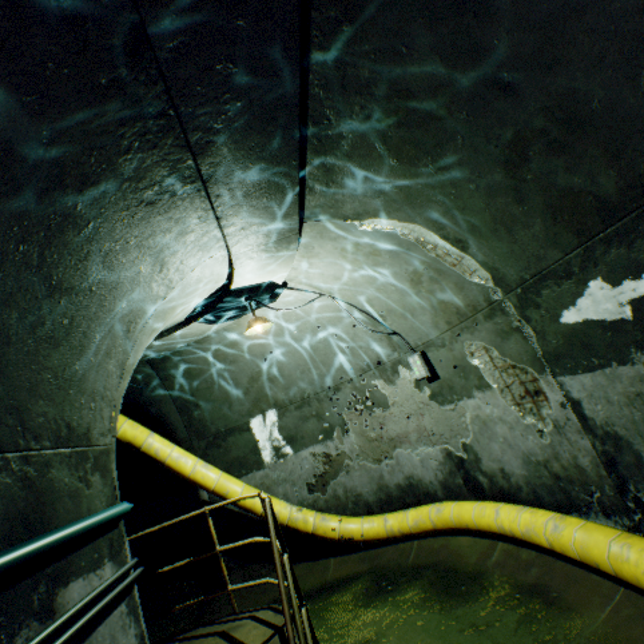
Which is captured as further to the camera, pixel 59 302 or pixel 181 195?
pixel 181 195

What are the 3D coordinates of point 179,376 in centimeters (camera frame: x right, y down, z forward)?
(-276, 104, 809)

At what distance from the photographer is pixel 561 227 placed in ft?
11.4

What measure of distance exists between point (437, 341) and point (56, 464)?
4.97m

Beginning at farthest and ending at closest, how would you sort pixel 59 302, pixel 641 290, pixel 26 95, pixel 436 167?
1. pixel 436 167
2. pixel 641 290
3. pixel 59 302
4. pixel 26 95

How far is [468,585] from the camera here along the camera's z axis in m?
5.64

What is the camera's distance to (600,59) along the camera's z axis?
2.40 meters

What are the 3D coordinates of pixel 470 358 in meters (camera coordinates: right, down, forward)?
(1.97, 0.49, 5.88)

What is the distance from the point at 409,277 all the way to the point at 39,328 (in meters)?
4.31

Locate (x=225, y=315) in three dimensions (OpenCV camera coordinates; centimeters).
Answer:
(-154, -10, 662)

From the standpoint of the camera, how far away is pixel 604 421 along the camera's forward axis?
4.12 m

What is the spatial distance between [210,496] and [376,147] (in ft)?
24.5

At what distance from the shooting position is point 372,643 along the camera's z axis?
542cm

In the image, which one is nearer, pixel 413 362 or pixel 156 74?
pixel 156 74

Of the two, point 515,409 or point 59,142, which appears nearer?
point 59,142

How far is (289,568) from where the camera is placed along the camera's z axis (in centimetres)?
375

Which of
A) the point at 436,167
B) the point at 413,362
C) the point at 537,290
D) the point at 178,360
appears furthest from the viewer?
the point at 178,360

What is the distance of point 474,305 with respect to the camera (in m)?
5.23

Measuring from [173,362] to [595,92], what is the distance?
7119 mm

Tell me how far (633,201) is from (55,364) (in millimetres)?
4170

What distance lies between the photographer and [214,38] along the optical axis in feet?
7.25

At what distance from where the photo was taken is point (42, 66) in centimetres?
192

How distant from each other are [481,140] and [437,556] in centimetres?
595
